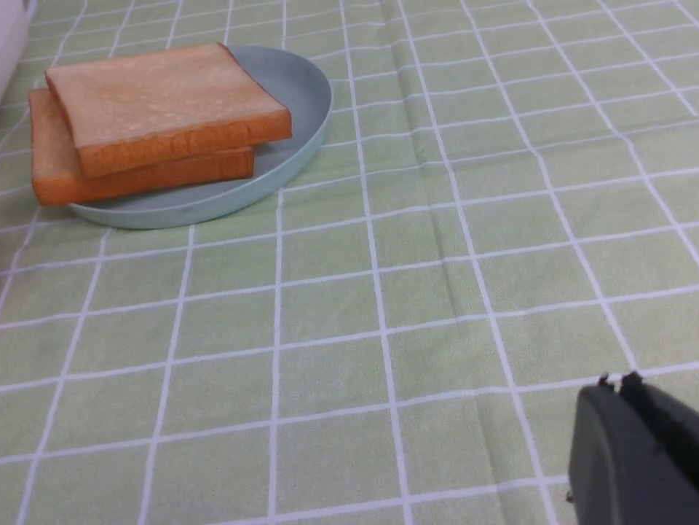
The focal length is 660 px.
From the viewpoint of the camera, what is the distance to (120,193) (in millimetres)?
367

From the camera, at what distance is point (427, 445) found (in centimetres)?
24.5

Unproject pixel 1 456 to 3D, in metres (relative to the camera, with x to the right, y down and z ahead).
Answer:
(-0.142, 0.079, 0.271)

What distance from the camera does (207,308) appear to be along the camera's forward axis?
0.32 meters

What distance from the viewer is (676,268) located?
0.29 m

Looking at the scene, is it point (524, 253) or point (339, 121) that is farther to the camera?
point (339, 121)

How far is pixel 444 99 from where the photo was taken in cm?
42.7

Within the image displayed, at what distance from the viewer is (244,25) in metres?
0.56

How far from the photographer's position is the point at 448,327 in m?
0.29

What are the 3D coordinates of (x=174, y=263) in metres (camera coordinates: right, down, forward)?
(-0.091, 0.001, 0.346)

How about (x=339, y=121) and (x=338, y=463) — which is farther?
(x=339, y=121)

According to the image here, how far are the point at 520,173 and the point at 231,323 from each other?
173 millimetres

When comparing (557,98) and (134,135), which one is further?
(557,98)

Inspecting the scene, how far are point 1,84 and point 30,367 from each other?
0.873 feet

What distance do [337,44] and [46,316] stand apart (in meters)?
0.30

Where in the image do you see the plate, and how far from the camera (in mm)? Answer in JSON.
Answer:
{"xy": [305, 95], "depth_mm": 445}

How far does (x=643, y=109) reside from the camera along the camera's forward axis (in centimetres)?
38.4

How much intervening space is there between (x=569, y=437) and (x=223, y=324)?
0.520 feet

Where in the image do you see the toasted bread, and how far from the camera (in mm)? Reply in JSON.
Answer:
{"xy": [163, 101], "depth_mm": 385}
